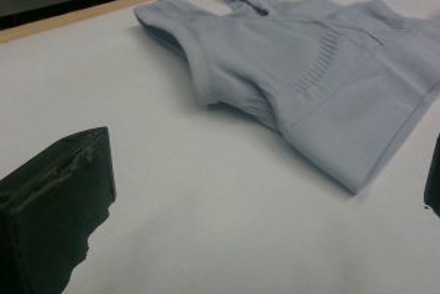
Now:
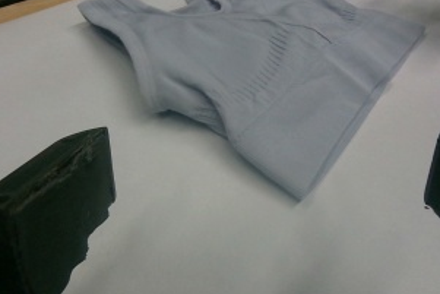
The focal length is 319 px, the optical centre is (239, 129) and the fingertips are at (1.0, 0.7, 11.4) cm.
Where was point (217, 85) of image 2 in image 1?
[268, 78]
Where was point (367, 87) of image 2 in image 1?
[421, 89]
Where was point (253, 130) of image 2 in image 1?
[305, 123]
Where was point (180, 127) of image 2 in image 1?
[229, 120]
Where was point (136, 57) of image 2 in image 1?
[189, 51]
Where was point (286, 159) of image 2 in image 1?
[339, 152]
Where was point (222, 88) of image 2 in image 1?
[274, 81]
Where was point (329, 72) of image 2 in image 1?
[381, 72]
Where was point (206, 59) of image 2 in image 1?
[257, 55]
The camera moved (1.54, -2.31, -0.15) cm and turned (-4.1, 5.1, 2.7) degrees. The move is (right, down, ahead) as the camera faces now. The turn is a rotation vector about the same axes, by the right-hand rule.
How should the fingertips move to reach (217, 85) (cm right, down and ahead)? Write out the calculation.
In image 1: (268, 78)
Lens distortion: small
With the camera's turn undone = (268, 78) rotated by (4.1, -5.1, -2.7) degrees = (237, 54)
Disparity in y = 54 - 85 = -31 px
Pixels from centre = 54 - 129 = -75 px
Depth = (focal length * move down - pixels from centre * move ahead) / disparity = (319 * (-2.31) - (-75) * (-0.15)) / (-31) = (-736.89 - 11.25) / (-31) = -748.14 / (-31) = 24.1 cm
Right of the camera = (x - centre x) * depth / focal length = (217 - 239) * 24.1 / 319 = -1.7 cm
Down from the camera = (y - centre y) * depth / focal length = (85 - 129) * 24.1 / 319 = -3.3 cm
From the fingertips = (right, down, depth) - fingertips = (-1.7, -3.3, 24.1) - (1.0, 0.7, 11.4) = (-2.7, -4.0, 12.7) cm
Is that point where the fingertips would close? no
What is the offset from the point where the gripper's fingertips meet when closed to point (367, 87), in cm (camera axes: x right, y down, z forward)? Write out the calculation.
In image 1: (421, 89)
Lens distortion: small
With the camera's turn undone = (421, 89) rotated by (4.1, -5.1, -2.7) degrees = (385, 60)
Disparity in y = 60 - 87 = -27 px
Pixels from centre = 60 - 129 = -69 px
Depth = (focal length * move down - pixels from centre * move ahead) / disparity = (319 * (-2.31) - (-69) * (-0.15)) / (-27) = (-736.89 - 10.35) / (-27) = -747.24 / (-27) = 27.7 cm
Right of the camera = (x - centre x) * depth / focal length = (367 - 239) * 27.7 / 319 = 11.1 cm
Down from the camera = (y - centre y) * depth / focal length = (87 - 129) * 27.7 / 319 = -3.6 cm
From the fingertips = (right, down, depth) - fingertips = (11.1, -3.6, 27.7) - (1.0, 0.7, 11.4) = (10.1, -4.3, 16.3) cm
Is that point where the fingertips would close? no
